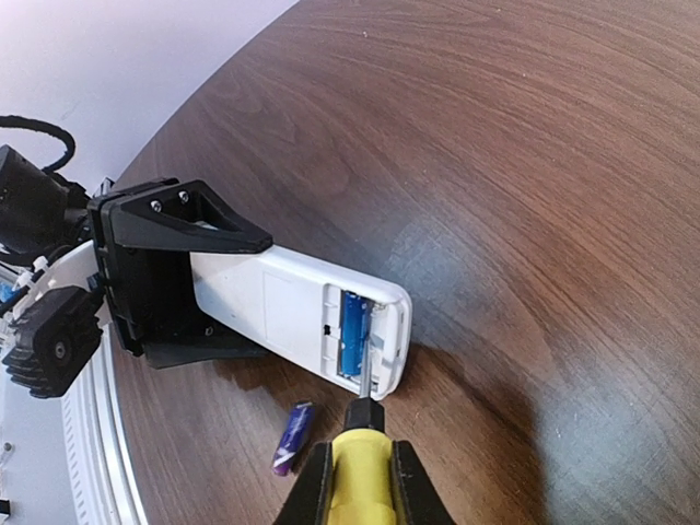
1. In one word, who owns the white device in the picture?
Unknown
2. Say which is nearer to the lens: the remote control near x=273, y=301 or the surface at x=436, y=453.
The surface at x=436, y=453.
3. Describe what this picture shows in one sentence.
A black gripper holds a white remote control with its battery compartment open over a brown wood-grain table, while a yellow and black tool reaches into the compartment and a purple battery lies nearby.
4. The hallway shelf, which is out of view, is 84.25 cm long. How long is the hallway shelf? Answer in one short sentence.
The hallway shelf is 84.25 cm long.
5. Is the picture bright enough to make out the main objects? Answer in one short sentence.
Yes, the scene is lit well enough to see the main objects clearly.
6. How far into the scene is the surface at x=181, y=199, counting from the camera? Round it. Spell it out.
Eighteen centimetres.
